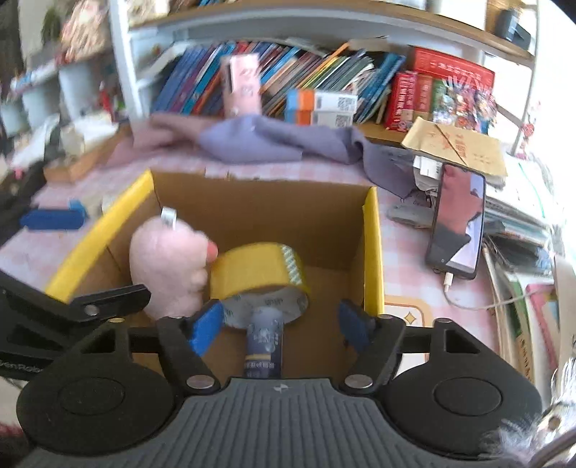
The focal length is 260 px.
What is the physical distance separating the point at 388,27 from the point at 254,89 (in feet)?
1.312

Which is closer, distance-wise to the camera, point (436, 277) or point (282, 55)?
point (436, 277)

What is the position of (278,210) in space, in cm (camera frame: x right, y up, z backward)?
(0.0, 2.9, -26.7)

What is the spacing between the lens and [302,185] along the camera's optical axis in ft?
0.796

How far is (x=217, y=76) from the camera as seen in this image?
557mm

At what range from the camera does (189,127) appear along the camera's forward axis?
498mm

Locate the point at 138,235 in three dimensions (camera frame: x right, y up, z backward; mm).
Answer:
(-123, 4, -215)

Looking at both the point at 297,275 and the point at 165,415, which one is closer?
the point at 165,415

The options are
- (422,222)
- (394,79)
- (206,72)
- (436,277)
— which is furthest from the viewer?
(206,72)

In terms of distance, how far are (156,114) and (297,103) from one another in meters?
0.332

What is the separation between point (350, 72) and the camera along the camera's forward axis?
48.7 cm

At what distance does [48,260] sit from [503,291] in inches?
26.55

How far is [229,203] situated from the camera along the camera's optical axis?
274mm

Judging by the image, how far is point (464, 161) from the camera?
1.069ft

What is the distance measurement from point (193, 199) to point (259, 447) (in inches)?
10.70

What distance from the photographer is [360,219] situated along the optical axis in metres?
0.250

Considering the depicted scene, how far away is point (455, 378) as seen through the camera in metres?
0.050
